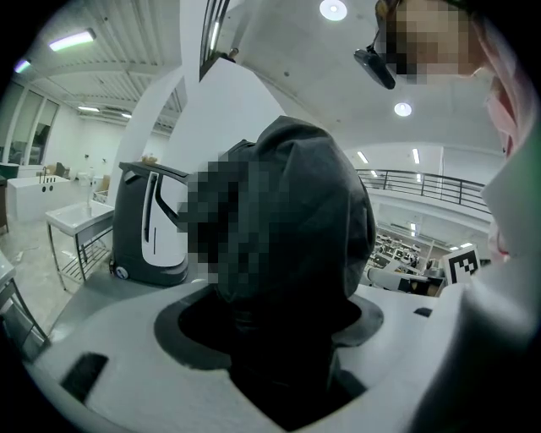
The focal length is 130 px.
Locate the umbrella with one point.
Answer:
(295, 253)

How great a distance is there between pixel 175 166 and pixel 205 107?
1.178 meters

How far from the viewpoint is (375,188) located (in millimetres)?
4180

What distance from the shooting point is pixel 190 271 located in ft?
4.160

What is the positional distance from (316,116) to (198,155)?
580.8cm

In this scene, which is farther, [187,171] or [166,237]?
[187,171]

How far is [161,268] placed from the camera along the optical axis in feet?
2.848

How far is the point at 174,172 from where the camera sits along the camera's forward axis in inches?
33.19

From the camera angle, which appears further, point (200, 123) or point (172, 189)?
point (200, 123)

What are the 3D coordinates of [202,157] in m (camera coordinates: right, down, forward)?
(-1.168, -1.008, 1.947)

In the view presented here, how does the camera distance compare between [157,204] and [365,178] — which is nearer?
[157,204]

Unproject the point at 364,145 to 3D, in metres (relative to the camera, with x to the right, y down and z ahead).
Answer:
(4.433, -3.286, 4.727)

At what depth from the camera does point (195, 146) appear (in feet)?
6.071

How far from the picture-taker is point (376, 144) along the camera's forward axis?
4208mm

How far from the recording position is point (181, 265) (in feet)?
3.454

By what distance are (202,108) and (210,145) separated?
737 millimetres

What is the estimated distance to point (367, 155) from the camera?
5.050m

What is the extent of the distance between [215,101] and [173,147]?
3.654 feet
